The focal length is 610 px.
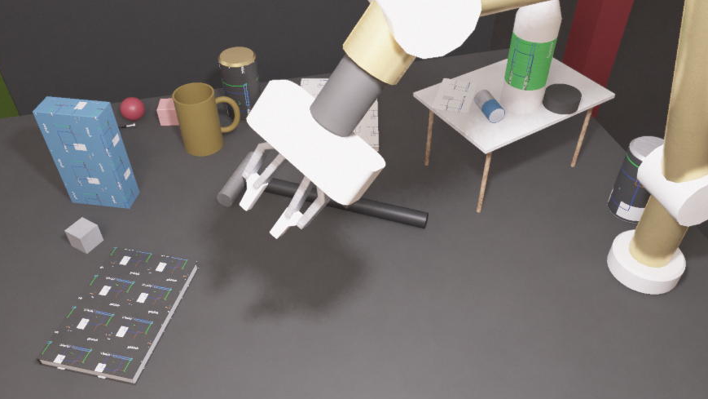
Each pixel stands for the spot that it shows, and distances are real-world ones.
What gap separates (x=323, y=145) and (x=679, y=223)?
0.500m

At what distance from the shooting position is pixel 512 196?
97.1 cm

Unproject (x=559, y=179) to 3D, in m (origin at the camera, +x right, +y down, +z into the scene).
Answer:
(0.339, -0.032, 1.000)

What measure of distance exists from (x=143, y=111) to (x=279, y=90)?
0.669 m

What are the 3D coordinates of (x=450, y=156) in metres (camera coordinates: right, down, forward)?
(0.168, -0.075, 1.047)

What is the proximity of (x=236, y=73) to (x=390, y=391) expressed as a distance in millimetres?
604

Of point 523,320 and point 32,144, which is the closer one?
point 523,320

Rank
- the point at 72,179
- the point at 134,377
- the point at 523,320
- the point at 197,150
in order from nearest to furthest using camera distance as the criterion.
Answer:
the point at 134,377 < the point at 523,320 < the point at 72,179 < the point at 197,150

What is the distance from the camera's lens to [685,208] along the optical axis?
715 millimetres

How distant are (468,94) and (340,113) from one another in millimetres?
462

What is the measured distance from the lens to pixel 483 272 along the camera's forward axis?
2.805 ft

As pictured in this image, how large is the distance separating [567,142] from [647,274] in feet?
1.098

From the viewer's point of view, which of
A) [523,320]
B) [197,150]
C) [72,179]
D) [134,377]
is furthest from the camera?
[197,150]

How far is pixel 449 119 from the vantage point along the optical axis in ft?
2.891

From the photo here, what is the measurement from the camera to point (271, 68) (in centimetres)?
141.6

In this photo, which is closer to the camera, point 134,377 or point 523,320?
point 134,377

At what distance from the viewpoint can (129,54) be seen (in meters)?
1.307

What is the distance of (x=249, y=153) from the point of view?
1014 millimetres

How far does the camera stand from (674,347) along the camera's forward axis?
0.764 meters

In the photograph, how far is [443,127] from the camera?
110.7 cm

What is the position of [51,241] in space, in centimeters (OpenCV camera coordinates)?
(-44.9, 6.3, 90.3)

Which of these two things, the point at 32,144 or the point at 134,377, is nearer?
the point at 134,377

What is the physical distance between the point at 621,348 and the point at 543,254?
0.561 feet
